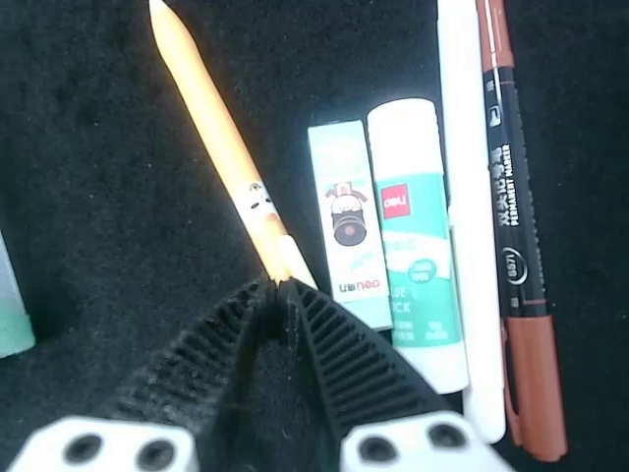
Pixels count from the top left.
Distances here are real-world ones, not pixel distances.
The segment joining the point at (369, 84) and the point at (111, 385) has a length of 4.8 inches.
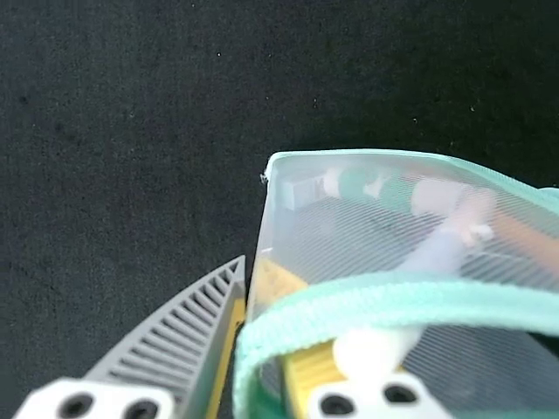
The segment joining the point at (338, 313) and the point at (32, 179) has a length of 10.0 inches.
